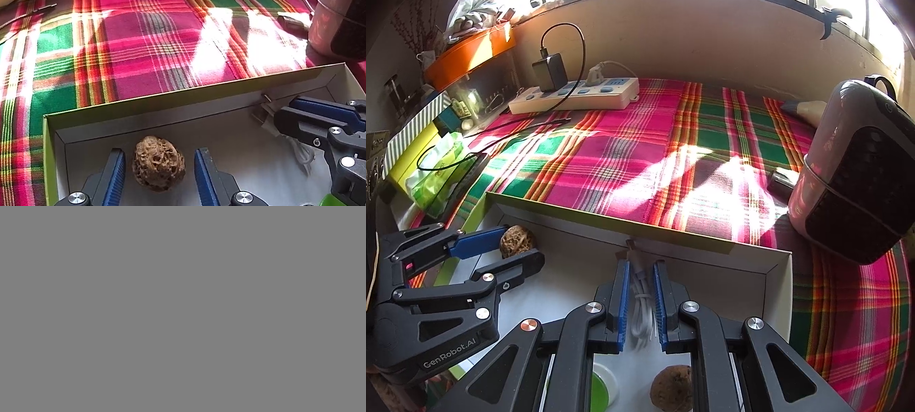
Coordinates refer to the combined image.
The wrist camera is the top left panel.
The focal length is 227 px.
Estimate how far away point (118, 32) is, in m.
0.198
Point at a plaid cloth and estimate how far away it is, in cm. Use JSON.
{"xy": [159, 37], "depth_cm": 19.9}
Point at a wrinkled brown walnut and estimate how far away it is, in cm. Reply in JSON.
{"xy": [158, 168], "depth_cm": 10.5}
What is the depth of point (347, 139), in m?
0.081
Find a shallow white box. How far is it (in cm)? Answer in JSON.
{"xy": [123, 117], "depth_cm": 12.6}
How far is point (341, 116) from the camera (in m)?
0.109
